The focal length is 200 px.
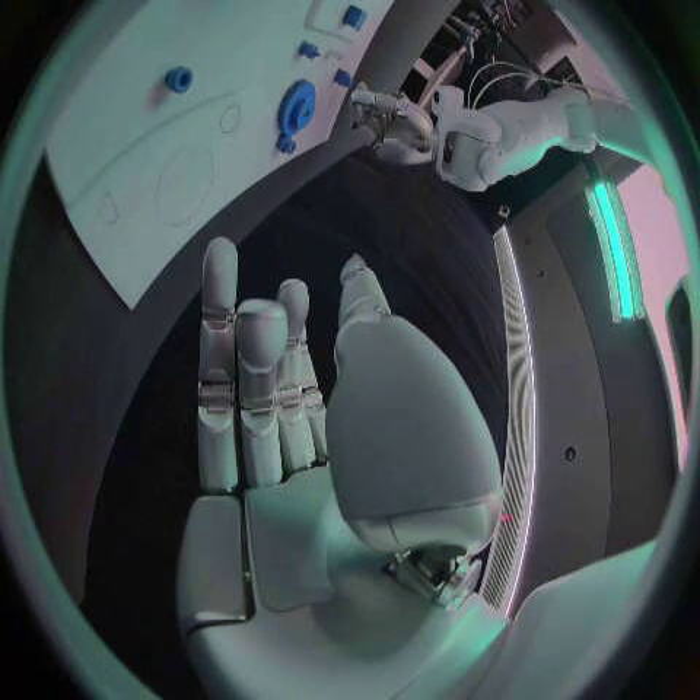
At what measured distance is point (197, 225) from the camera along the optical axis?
15.8cm

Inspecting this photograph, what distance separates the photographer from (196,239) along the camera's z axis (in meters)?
0.17

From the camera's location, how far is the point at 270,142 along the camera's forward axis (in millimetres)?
178

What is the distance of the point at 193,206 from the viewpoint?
0.448 feet
